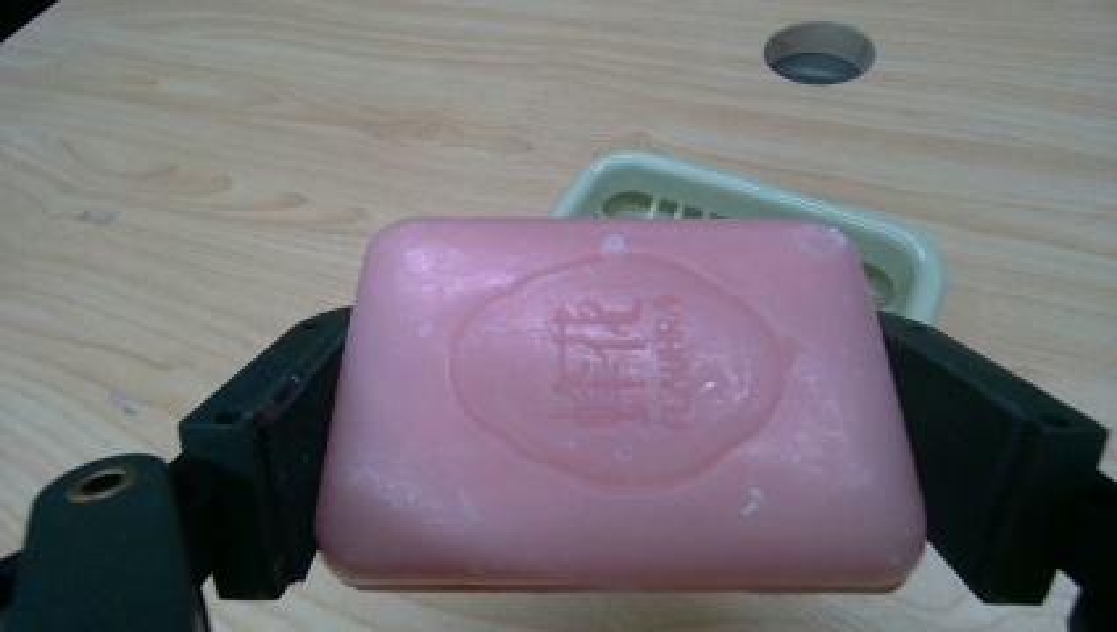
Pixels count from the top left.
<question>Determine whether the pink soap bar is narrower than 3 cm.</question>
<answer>no</answer>
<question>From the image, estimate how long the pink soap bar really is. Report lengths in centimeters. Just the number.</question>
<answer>7.5</answer>
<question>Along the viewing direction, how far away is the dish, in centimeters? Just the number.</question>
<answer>17.0</answer>
